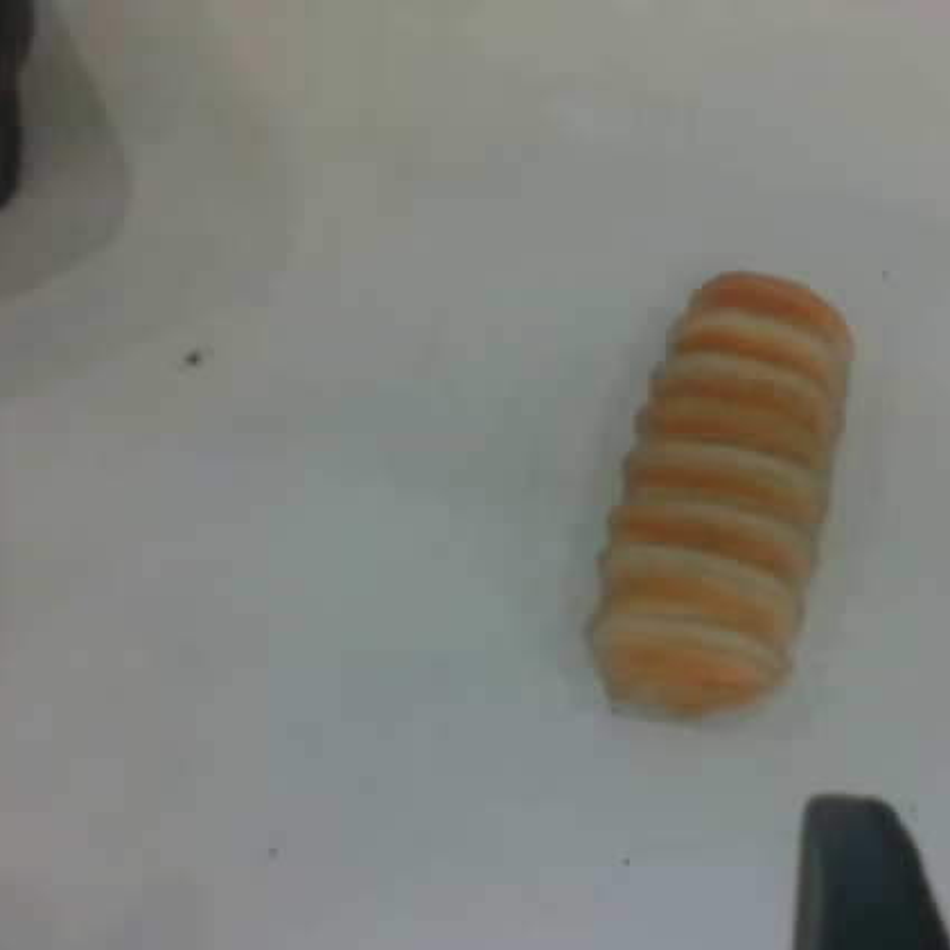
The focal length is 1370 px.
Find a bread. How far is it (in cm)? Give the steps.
Position in the image: (716, 524)
Edges: (673, 716), (770, 278)
Size in the image = √((770 − 673)² + (716 − 278)²) = 449 px
Real size ≈ 14.3 cm
Distance = focal length × real size / size in the image = 1370 × 14.3 / 449 = 43.6 cm
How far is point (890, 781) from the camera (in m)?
0.41
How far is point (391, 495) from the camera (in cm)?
45.3
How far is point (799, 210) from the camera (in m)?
0.49
